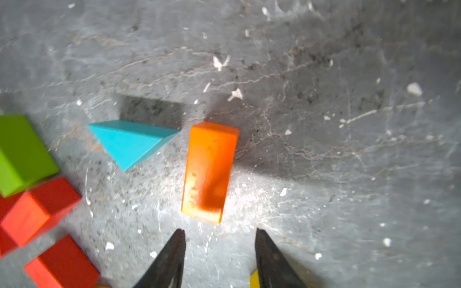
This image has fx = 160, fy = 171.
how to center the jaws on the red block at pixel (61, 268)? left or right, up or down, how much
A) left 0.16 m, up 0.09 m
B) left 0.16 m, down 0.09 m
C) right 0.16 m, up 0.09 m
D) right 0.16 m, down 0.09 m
B
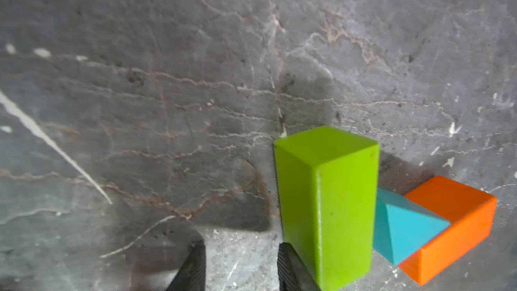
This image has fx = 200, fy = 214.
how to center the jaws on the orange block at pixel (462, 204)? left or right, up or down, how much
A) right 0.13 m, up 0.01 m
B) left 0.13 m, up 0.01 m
A
